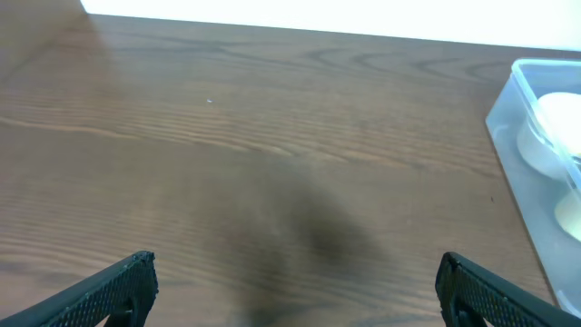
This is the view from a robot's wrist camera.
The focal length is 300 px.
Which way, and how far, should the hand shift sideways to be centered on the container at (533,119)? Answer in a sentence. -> The sideways correction needed to align the end effector with the container is 26.4 centimetres right.
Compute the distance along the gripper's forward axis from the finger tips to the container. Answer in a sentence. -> Measured along the approach axis, the fingertips are short of the container by 23.8 centimetres.
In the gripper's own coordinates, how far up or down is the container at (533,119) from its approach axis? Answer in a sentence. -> In the gripper frame, the vertical correction needed to align with the container at (533,119) is 2.4 centimetres down.
